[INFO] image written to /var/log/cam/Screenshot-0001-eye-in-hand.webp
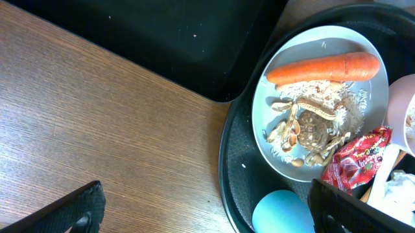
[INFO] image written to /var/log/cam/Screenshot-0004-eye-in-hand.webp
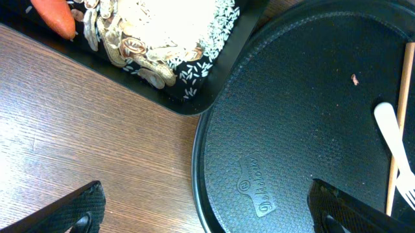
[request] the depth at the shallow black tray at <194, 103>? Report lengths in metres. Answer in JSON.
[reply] {"value_m": 0.204}
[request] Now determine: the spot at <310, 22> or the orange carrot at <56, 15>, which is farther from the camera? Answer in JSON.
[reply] {"value": "spot at <310, 22>"}
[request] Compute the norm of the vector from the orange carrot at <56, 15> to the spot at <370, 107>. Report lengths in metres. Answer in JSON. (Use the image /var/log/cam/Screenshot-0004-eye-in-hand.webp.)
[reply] {"value_m": 0.342}
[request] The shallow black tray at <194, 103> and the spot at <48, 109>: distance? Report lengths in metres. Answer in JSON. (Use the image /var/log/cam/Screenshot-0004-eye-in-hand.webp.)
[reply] {"value_m": 0.134}
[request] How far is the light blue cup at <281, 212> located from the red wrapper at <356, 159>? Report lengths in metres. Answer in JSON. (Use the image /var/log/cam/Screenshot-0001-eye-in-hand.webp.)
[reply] {"value_m": 0.112}
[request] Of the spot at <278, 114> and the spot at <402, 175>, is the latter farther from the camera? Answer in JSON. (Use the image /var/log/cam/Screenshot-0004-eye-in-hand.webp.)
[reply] {"value": true}
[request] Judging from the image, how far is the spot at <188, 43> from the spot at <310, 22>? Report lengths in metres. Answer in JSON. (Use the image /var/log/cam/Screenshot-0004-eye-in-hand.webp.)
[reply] {"value_m": 0.134}
